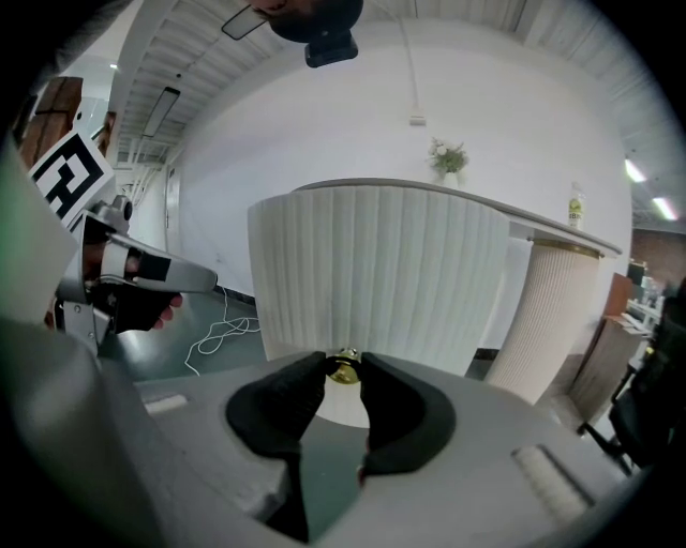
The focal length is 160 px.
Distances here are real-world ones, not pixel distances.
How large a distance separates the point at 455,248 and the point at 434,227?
0.069 feet

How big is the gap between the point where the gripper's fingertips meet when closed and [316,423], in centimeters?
66.8

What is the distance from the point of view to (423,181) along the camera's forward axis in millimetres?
693

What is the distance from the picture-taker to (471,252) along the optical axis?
9.6 cm

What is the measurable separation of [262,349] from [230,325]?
399mm

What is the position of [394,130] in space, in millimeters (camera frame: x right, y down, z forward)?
(276, -783, 669)

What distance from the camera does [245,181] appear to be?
42.84 inches

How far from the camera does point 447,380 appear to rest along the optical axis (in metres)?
0.06

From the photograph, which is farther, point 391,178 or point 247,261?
point 247,261

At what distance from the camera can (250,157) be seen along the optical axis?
102.9 centimetres

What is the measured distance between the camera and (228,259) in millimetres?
1347

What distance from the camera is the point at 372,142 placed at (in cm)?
72.8

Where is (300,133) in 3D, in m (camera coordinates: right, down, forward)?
(-0.284, -0.949, 0.847)

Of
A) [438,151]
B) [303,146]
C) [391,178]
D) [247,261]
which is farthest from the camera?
[247,261]

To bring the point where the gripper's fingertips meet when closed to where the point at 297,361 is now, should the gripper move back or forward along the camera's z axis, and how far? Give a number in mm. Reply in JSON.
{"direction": "back", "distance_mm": 19}

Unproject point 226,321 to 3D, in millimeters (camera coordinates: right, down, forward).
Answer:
(-931, 368, 1098)

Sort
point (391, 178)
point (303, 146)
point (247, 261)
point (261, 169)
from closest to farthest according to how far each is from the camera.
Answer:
1. point (391, 178)
2. point (303, 146)
3. point (261, 169)
4. point (247, 261)

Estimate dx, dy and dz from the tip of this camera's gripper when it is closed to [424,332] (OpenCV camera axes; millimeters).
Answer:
(67, -11, 1)

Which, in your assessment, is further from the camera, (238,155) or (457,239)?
(238,155)

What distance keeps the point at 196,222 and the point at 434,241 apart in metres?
2.36

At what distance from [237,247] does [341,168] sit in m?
1.09

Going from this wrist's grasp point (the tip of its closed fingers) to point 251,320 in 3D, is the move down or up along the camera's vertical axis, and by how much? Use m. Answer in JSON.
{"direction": "down", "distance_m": 0.300}

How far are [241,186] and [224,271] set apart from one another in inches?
32.96

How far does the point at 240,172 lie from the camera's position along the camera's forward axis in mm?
1092

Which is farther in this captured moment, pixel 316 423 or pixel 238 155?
pixel 238 155

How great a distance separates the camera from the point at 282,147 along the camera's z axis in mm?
915

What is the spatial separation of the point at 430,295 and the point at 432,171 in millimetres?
867
